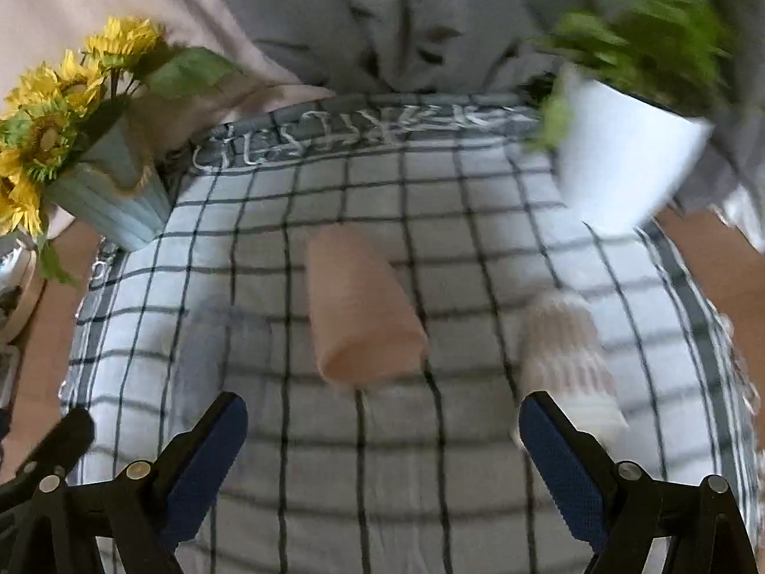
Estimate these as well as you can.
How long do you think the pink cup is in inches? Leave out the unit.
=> 4.7
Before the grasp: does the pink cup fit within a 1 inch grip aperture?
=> No
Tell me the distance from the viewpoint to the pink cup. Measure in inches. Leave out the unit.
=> 8.2
